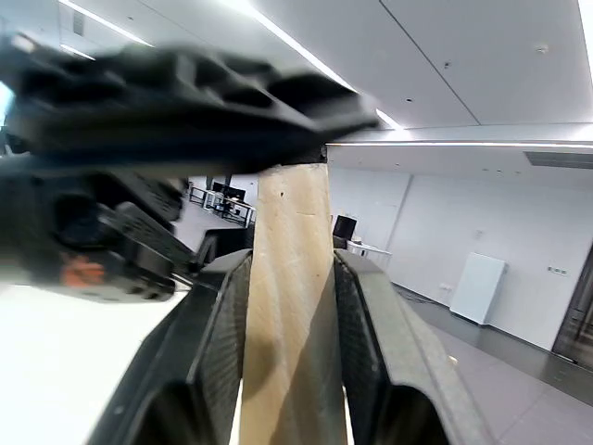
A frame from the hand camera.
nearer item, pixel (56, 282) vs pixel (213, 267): pixel (213, 267)
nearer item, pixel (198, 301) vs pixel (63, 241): pixel (198, 301)
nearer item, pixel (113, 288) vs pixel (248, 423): pixel (248, 423)
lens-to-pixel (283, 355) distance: 7.9 cm
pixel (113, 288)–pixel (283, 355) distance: 7.9 cm
